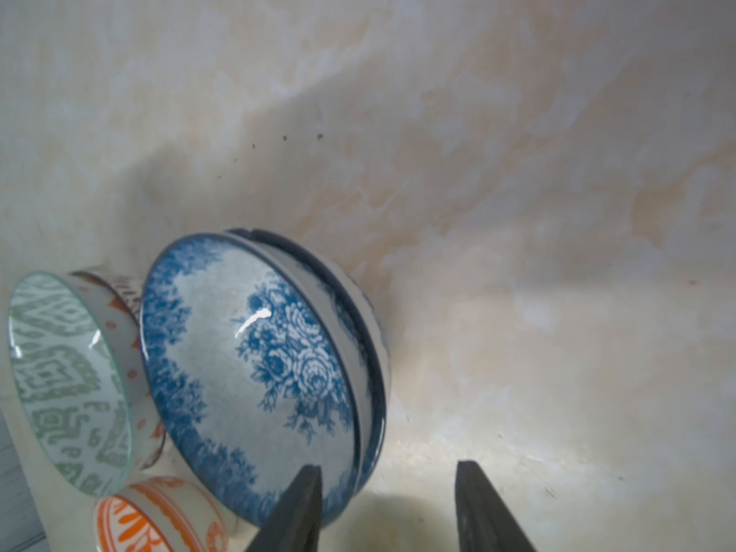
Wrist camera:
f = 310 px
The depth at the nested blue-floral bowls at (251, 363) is 17 centimetres.
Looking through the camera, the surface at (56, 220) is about 32 centimetres away.
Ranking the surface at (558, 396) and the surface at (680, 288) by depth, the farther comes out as the surface at (558, 396).
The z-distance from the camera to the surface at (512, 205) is 13 centimetres.
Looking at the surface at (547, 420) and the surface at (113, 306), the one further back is the surface at (113, 306).
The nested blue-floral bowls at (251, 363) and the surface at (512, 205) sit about 15 centimetres from each other.
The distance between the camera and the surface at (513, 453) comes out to 15 centimetres.
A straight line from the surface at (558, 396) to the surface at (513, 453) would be 4 centimetres long.
